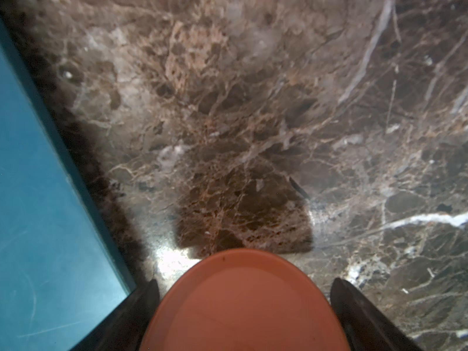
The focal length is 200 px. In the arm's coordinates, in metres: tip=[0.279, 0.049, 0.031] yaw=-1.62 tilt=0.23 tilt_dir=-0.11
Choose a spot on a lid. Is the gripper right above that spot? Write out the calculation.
Lid: at (244, 301)
Going straight down, the gripper lands at: (242, 292)
Offset right in the image ≈ 0.000 m
Offset up in the image ≈ 0.012 m, after correcting for the viewing angle (in raw pixels, the point is below the landing spot)
Image right, in the arm's axes = (cos(yaw), sin(yaw)) = (cos(-1.62), sin(-1.62)) = (-0.049, -0.999)
Image up, in the arm's axes = (-sin(yaw), cos(yaw)) = (0.999, -0.049)
Move = offset right × image right + offset up × image up = 0.000 × (-0.049, -0.999) + 0.012 × (0.999, -0.049) = (0.012, -0.001) m
New position = tip + move = (0.279, 0.049) + (0.012, -0.001) = (0.291, 0.048) m
Distance to move = √(0.012² + (-0.001)²) = 0.012 m
Lined up (within 0.02 m)? 0.012 < 0.02, so yes
